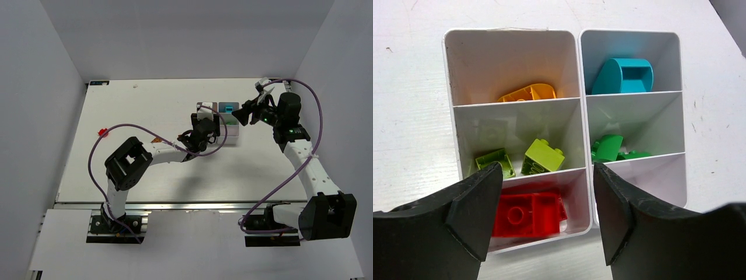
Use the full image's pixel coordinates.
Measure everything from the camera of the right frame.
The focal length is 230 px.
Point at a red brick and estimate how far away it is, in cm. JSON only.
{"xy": [527, 214], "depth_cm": 19.6}
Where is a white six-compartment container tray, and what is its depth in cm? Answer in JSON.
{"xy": [575, 70], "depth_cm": 18.0}
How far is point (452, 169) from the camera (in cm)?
24.9
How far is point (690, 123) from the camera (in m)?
0.34
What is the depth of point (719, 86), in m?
0.38
